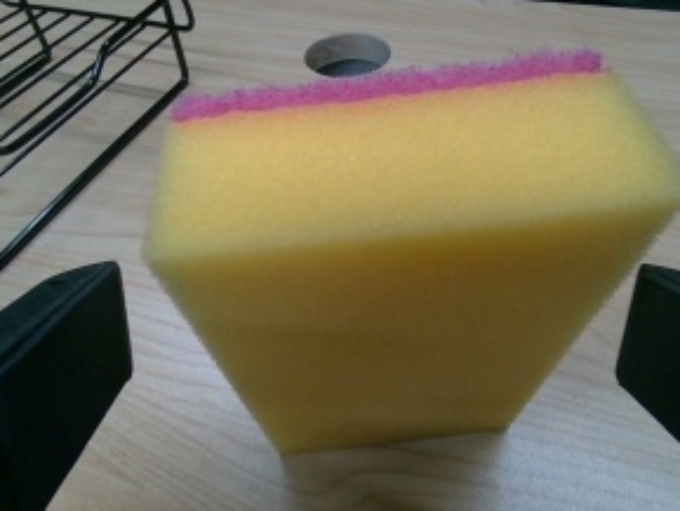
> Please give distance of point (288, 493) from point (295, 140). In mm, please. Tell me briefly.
The straight-line distance between point (288, 493) and point (295, 140) is 111 mm.
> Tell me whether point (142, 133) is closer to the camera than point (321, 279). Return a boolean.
False
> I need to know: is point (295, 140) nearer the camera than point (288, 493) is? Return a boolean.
True
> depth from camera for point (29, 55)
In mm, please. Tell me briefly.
The image puts point (29, 55) at a depth of 325 mm.
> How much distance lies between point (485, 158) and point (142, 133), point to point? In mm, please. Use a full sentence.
The direct distance between point (485, 158) and point (142, 133) works out to 233 mm.
